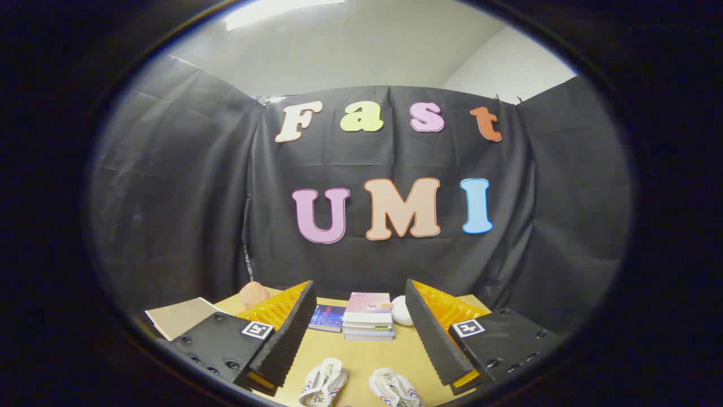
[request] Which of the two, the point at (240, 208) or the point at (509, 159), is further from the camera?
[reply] point at (240, 208)
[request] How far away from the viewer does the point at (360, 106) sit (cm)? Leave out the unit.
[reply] 92.4
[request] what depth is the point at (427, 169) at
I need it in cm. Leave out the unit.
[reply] 85.9
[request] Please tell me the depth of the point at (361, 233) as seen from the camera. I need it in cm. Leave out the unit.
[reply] 88.6
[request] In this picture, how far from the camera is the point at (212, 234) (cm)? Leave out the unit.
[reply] 75.2
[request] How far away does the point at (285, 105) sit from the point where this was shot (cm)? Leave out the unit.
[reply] 100.2
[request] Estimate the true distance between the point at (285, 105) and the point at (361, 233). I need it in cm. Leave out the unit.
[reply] 110.8
